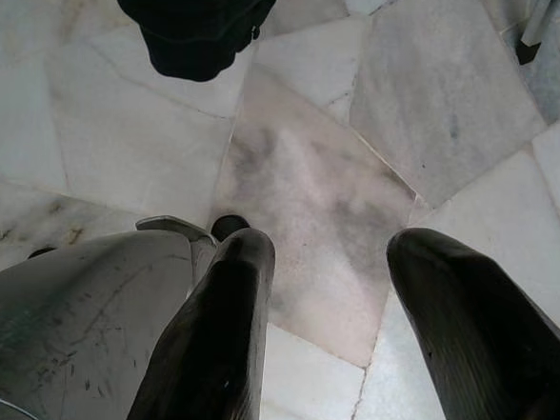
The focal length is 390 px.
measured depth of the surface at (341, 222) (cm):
62.7
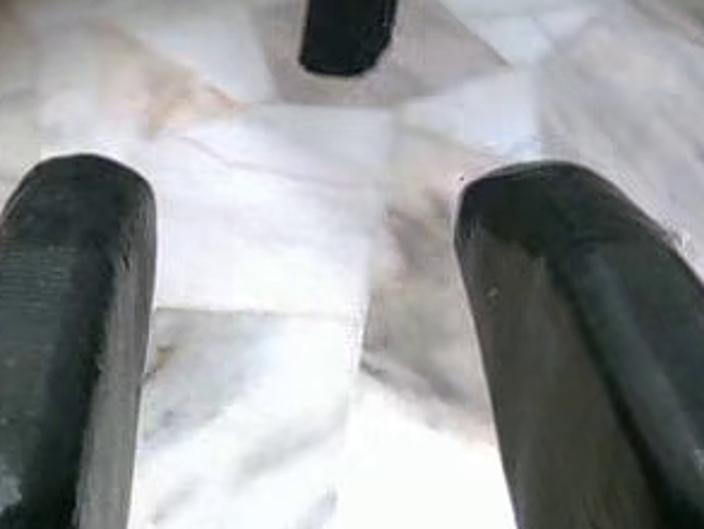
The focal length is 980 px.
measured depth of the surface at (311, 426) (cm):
94.9
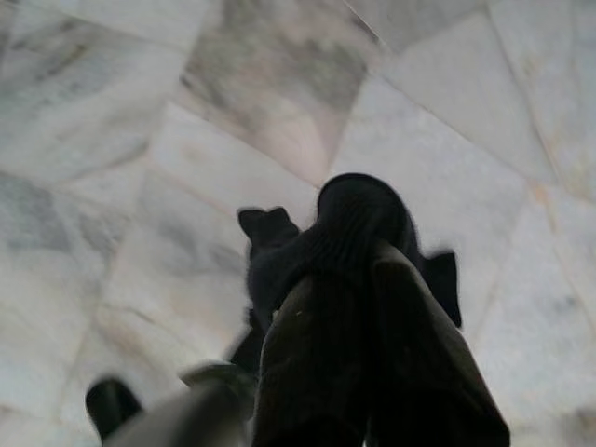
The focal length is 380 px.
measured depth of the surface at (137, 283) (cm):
62.8
